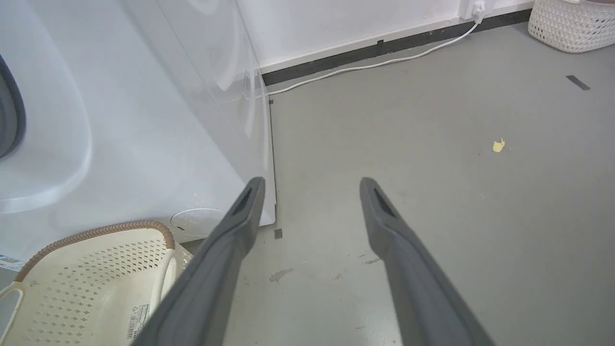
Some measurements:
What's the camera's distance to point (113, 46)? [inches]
7.2
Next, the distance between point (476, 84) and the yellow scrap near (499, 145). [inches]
8.6
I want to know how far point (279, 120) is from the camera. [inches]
27.6
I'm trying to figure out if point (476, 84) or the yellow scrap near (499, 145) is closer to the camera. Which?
yellow scrap near (499, 145)
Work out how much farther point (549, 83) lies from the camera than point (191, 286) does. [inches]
20.2
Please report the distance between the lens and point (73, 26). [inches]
6.6
